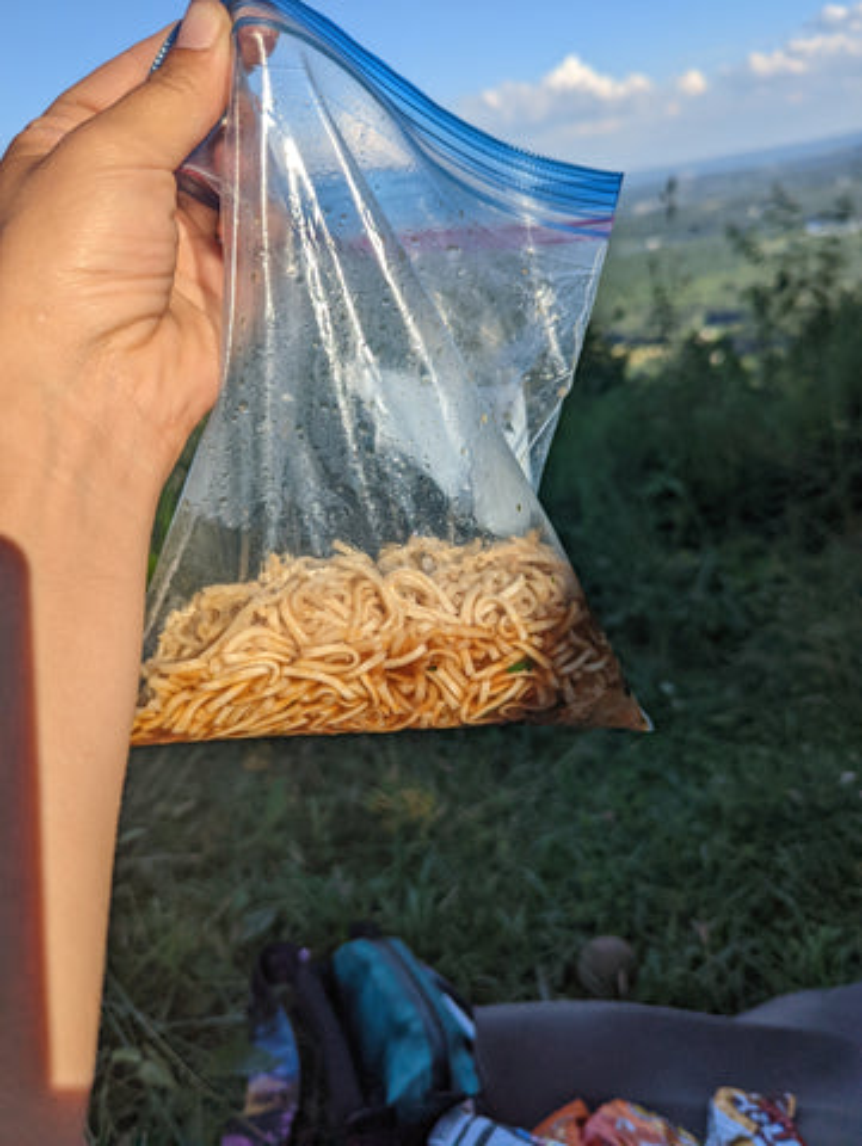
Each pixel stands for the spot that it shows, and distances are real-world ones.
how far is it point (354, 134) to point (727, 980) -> My estimate is 1.18 m.
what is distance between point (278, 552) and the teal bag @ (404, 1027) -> Estimated: 0.60 m.
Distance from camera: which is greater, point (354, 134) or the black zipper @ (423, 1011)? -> The more distant is the black zipper @ (423, 1011).
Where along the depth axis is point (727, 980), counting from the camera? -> Roughly 2.02 m.
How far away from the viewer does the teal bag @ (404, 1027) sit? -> 1.72 m, roughly.
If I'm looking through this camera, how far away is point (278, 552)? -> Roughly 1.43 m from the viewpoint.
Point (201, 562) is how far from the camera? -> The depth is 1.42 m.
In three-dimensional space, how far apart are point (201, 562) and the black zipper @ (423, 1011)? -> About 0.61 m, straight-line.
